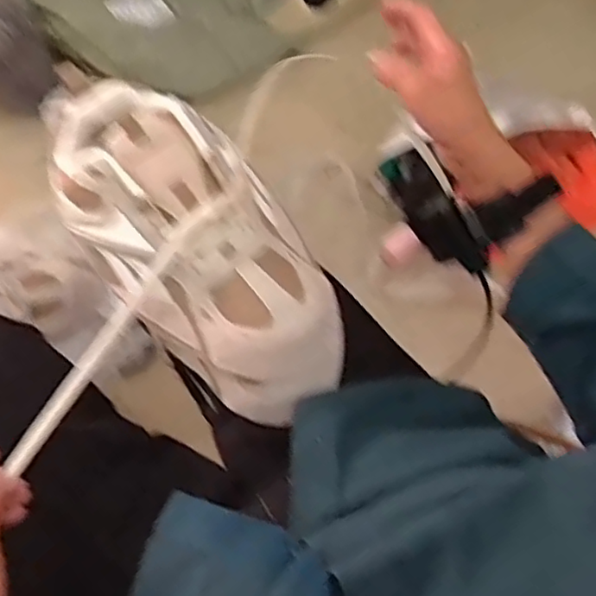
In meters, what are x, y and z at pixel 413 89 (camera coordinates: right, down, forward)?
(0.086, -0.155, 0.467)

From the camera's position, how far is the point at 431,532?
0.29 m

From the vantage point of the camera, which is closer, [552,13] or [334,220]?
[334,220]

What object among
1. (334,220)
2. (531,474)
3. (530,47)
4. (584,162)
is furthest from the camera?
(530,47)

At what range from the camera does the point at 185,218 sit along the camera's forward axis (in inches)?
17.42

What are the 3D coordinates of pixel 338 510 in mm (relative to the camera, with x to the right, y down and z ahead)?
(25, 131, 388)

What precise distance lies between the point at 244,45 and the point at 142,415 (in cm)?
65.9

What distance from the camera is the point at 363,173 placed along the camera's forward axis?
3.377 ft

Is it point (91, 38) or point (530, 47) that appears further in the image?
point (530, 47)

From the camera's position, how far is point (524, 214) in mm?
458

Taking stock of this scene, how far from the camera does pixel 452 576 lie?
11.07 inches

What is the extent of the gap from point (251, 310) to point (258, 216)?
3.05 inches

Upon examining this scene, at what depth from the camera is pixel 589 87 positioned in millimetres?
1144

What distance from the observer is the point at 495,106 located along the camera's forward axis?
0.90 meters

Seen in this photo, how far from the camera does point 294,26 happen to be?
1142 mm

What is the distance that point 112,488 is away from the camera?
0.46m

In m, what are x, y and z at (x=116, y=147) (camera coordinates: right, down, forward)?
(-0.129, -0.107, 0.445)

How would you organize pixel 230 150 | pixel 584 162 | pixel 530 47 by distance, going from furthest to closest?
1. pixel 530 47
2. pixel 584 162
3. pixel 230 150

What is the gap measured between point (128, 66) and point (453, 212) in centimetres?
76.8

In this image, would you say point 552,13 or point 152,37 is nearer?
point 152,37

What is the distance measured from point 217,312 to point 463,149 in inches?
8.54

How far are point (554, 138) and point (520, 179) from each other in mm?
444

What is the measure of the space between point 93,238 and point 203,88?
28.49 inches
